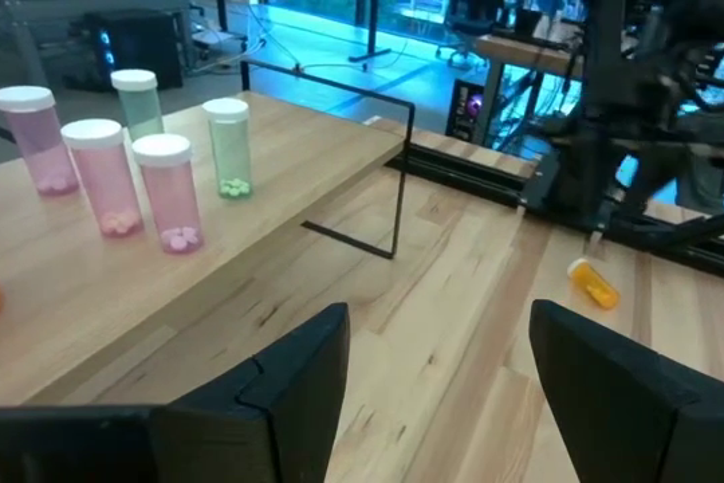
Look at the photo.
If objects are stored in an array ordered by image column, with index 0 at the left, which gets the last index: the small orange bottle at 585,275 or the pink medicine bottle at 161,149?

the small orange bottle

With view-space z negative in front of the camera, would the white cap at 18,98 or the small orange bottle at 585,275 have a z of greater magnitude? Answer the white cap at 18,98 or the small orange bottle at 585,275.

the small orange bottle

If the pink medicine bottle at 161,149 drifted to the right in the image, would it gain clearance from the small orange bottle at 585,275?

no

In top-left-origin pixel coordinates, would checking whether the y of the pink medicine bottle at 161,149 is below the y of the small orange bottle at 585,275 numerically return true?

yes

Relative to the small orange bottle at 585,275, does the white cap at 18,98 belong to the foreground or the background of the shot?

the foreground

